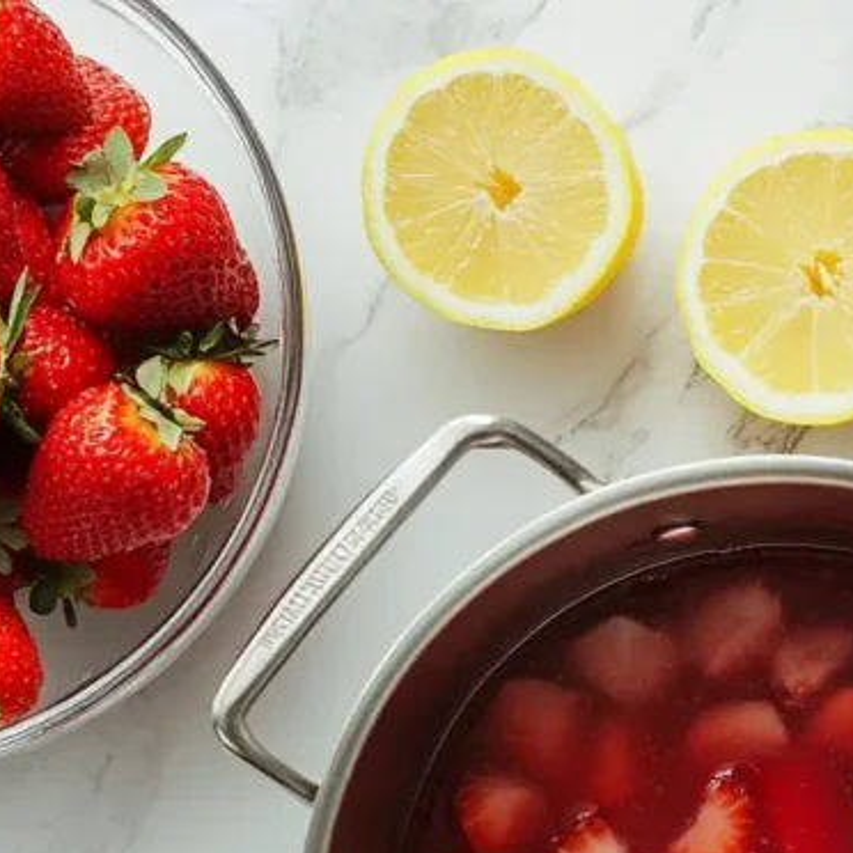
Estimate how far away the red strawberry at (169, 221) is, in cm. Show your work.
Edge pixels: (120, 129), (120, 336)
Actual size ≈ 4.3 cm
Size in pixels = 336 − 129 = 207 px
Focal length ≈ 3090 px
Distance from the camera = focal length × actual size / size in pixels = 3090 × 4.3 / 207 = 64.2 cm
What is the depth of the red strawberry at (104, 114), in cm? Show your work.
Edge pixels: (127, 80), (30, 196)
Actual size ≈ 3.3 cm
Size in pixels = √((127 − 30)² + (196 − 80)²) = 151 px
Distance from the camera = focal length × actual size / size in pixels = 3090 × 3.3 / 151 = 67.5 cm
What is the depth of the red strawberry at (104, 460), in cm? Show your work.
Edge pixels: (28, 471), (210, 471)
Actual size ≈ 3.8 cm
Size in pixels = 210 − 28 = 182 px
Distance from the camera = focal length × actual size / size in pixels = 3090 × 3.8 / 182 = 64.5 cm
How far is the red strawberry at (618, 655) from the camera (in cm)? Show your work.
Edge pixels: (572, 657), (678, 657)
Actual size ≈ 2.4 cm
Size in pixels = 678 − 572 = 106 px
Distance from the camera = focal length × actual size / size in pixels = 3090 × 2.4 / 106 = 70.0 cm
